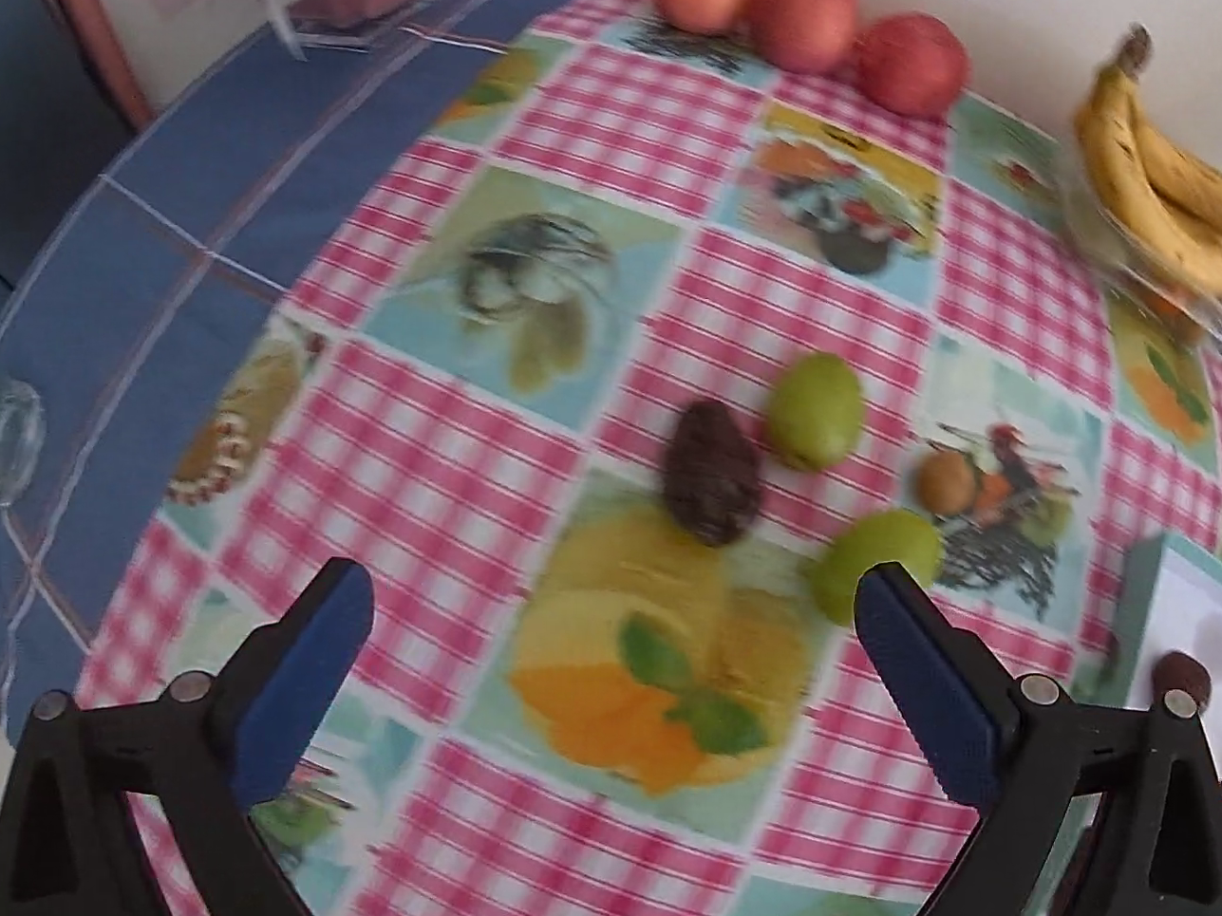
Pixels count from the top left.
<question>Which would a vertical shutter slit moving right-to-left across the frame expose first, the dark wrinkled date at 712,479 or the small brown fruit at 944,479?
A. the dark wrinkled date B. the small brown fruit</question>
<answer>B</answer>
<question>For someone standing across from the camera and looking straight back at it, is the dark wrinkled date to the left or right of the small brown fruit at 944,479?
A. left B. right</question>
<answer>B</answer>
